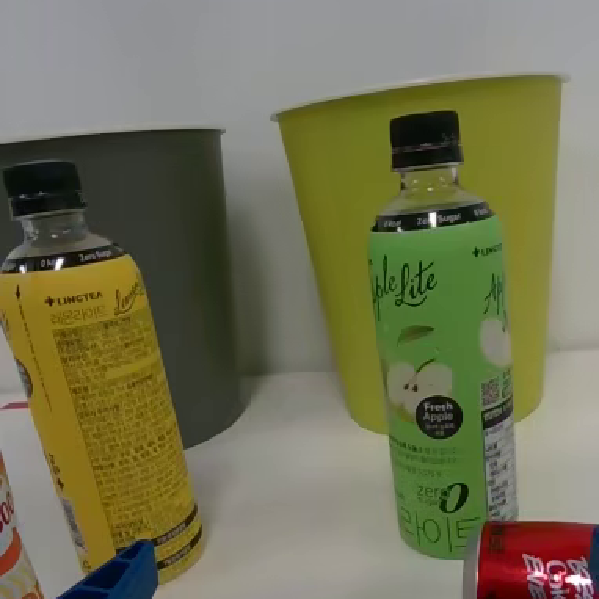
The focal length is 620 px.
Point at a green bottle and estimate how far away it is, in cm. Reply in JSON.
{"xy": [438, 268], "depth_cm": 25.6}
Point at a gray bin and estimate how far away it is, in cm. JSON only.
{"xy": [168, 206], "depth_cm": 41.9}
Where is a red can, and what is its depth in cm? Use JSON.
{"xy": [516, 593], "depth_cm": 21.6}
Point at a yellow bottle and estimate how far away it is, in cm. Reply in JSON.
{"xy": [79, 328], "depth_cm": 26.5}
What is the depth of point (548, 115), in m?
0.392
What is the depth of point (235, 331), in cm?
51.7
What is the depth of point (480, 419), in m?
0.280
